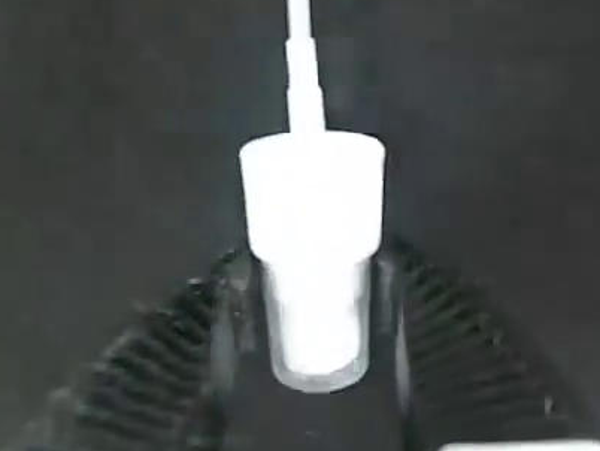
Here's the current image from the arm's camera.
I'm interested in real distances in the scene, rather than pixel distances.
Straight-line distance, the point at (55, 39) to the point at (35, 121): 2.0 cm.
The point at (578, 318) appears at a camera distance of 18.4 cm.
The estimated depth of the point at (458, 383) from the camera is 9.9 cm.
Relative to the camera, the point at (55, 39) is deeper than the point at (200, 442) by 5.2 cm.
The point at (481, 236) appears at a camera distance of 17.0 cm.
